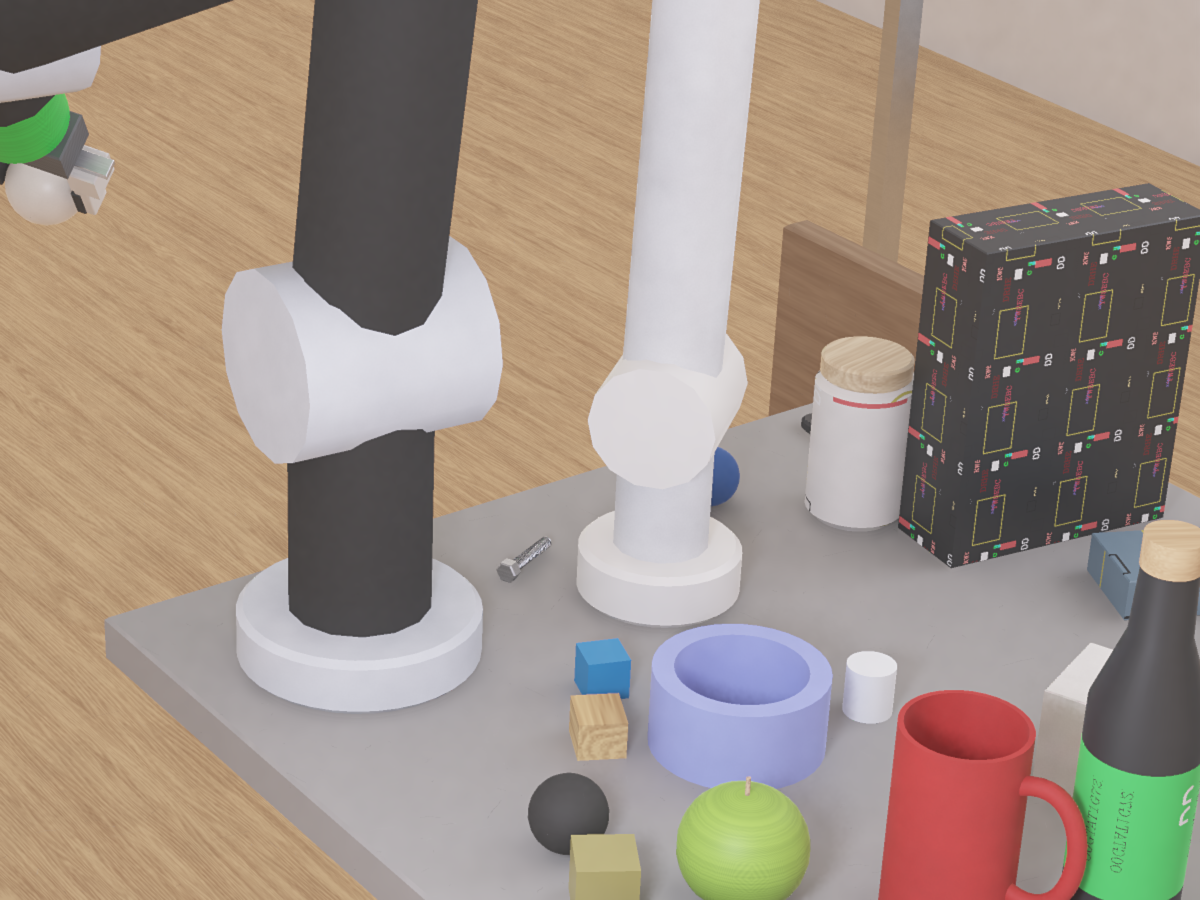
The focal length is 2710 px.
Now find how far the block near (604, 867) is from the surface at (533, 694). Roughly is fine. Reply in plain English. Close to 0.2 m.
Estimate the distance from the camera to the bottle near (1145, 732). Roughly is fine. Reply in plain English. Roughly 1.3 m from the viewpoint.
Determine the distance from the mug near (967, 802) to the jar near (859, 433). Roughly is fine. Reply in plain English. Straight line: 0.4 m.
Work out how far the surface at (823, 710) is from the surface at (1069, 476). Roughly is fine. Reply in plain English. The distance is about 0.3 m.
